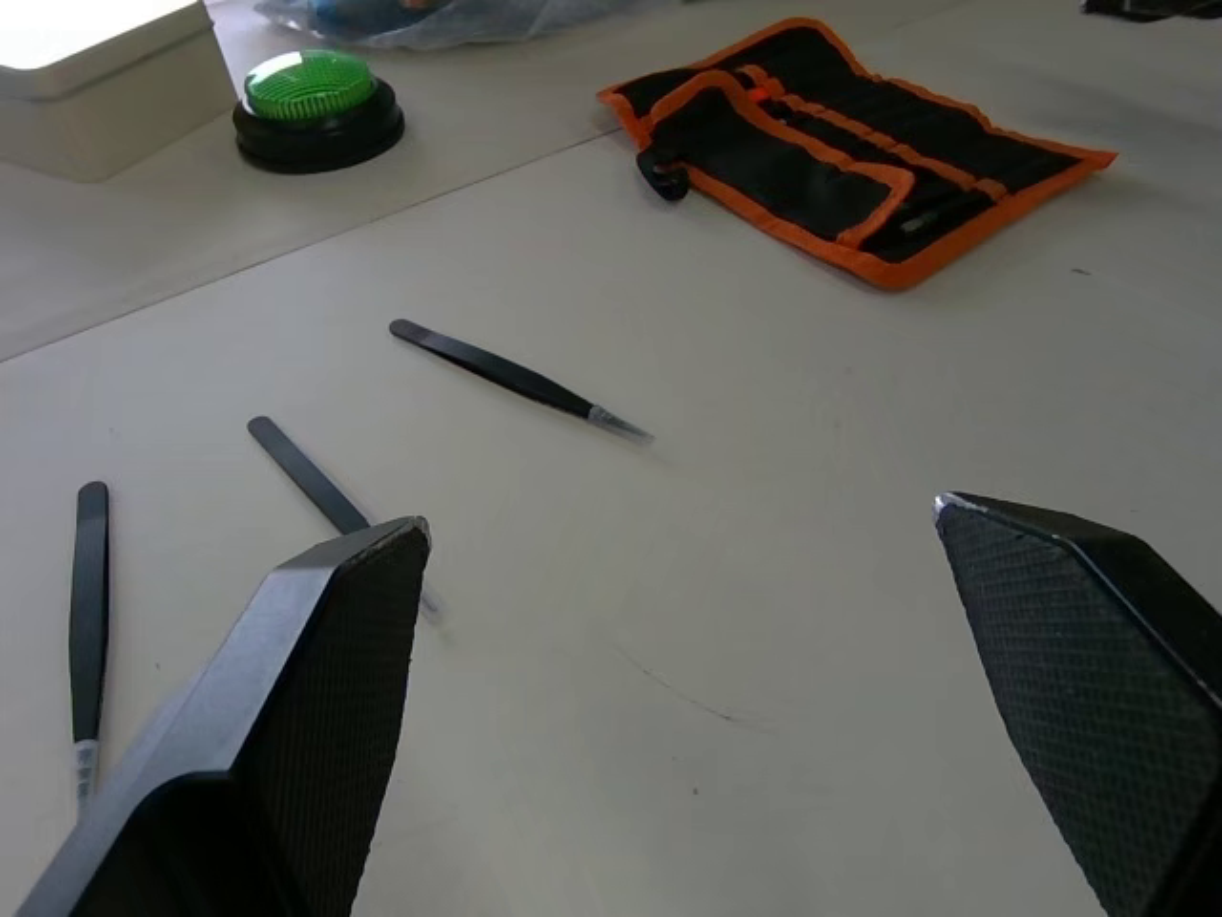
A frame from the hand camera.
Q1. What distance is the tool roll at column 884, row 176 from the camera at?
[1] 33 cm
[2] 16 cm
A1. 1

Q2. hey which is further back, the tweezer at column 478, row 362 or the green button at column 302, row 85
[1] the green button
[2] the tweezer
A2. 1

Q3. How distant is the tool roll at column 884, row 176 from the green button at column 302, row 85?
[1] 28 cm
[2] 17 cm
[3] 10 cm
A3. 1

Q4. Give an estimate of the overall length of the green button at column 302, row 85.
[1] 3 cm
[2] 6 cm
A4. 2

